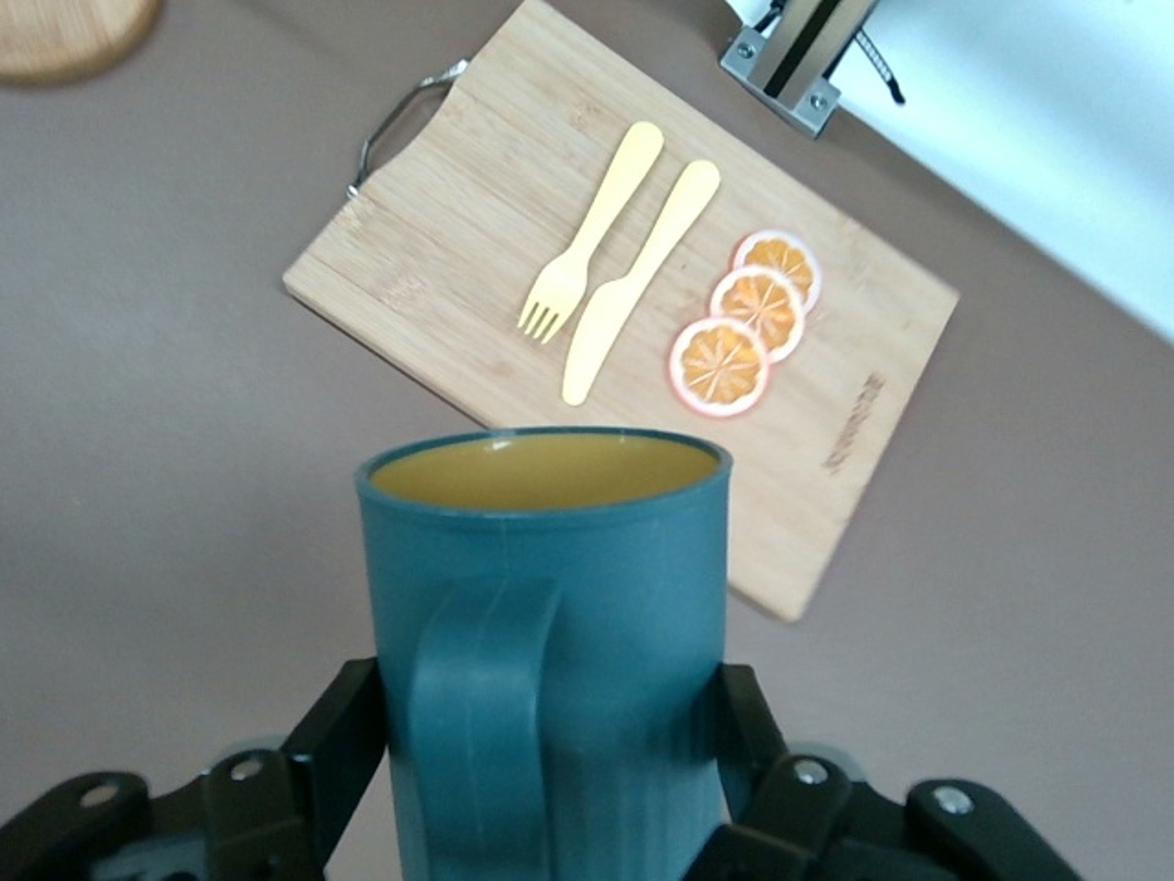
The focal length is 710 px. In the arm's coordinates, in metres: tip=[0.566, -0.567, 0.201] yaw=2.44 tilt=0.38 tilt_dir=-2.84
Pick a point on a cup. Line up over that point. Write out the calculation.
Cup: at (547, 643)
Going straight down, the gripper lands at: (548, 717)
Gap right in the picture: about -0.008 m
Gap up in the picture: about 0.018 m
Picture right, in the arm's axes = (cos(yaw), sin(yaw)) = (cos(2.44), sin(2.44)) = (-0.764, 0.645)
Picture up, in the arm's axes = (-sin(yaw), cos(yaw)) = (-0.645, -0.764)
Move = gap right * picture right + gap up * picture up = -0.008 * (-0.764, 0.645) + 0.018 * (-0.645, -0.764) = (-0.005, -0.019) m
Goal = tip + move = (0.566, -0.567) + (-0.005, -0.019) = (0.561, -0.586) m
Length of the move = sqrt((-0.005)^2 + (-0.019)^2) = 0.01965 m
Already lined up (within 0.02 m)? 0.01965 < 0.02, so yes
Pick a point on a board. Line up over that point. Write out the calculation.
Board: at (459, 202)
Going straight down, the gripper lands at: (548, 717)
Gap right in the picture: about -0.022 m
Gap up in the picture: about 0.247 m
Picture right, in the arm's axes = (cos(yaw), sin(yaw)) = (cos(2.44), sin(2.44)) = (-0.764, 0.645)
Picture up, in the arm's axes = (-sin(yaw), cos(yaw)) = (-0.645, -0.764)
Move = gap right * picture right + gap up * picture up = -0.022 * (-0.764, 0.645) + 0.247 * (-0.645, -0.764) = (-0.143, -0.203) m
Goal = tip + move = (0.566, -0.567) + (-0.143, -0.203) = (0.423, -0.770) m
Length of the move = sqrt((-0.143)^2 + (-0.203)^2) = 0.248 m
Already lined up (within 0.02 m)? 0.248 >= 0.02, so no
